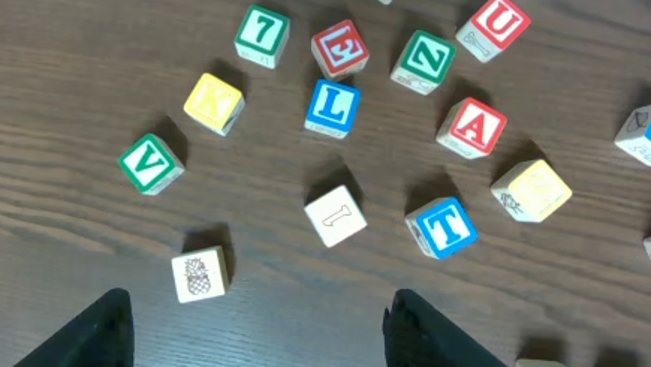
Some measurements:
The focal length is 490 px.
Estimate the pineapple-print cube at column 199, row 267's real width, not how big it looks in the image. It measures about 0.035 m.
